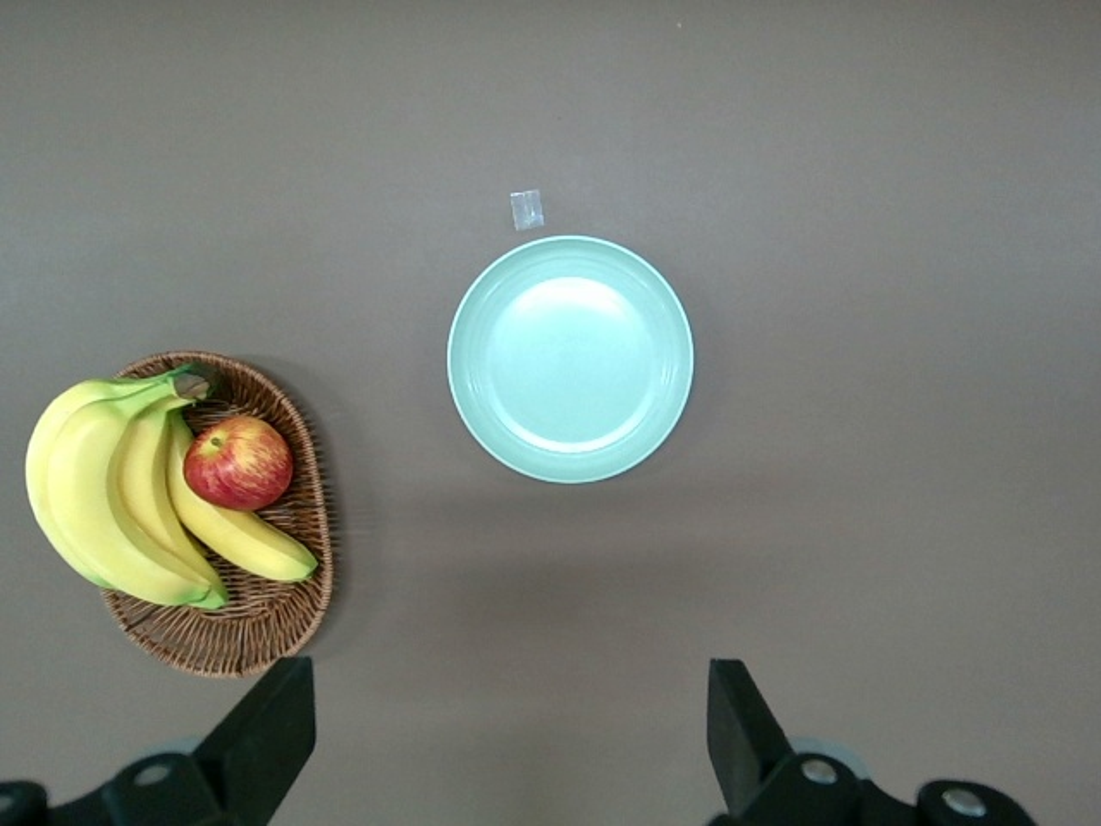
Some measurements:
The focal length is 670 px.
Question: If the ratio of the length of the red apple to the length of the pale mint-green plate near x=572, y=336 were reported as less than 1, would that be an error?
Answer: no

Question: Suppose a toy car drives from the red apple straight to the photo's right side. Does it have to cross the middle of the photo?
Answer: yes

Question: I want a half-size crop that includes the red apple. Which half do I discard, left or right?
Answer: right

Question: Would placing the red apple require less free space than placing the pale mint-green plate near x=572, y=336?
Answer: yes

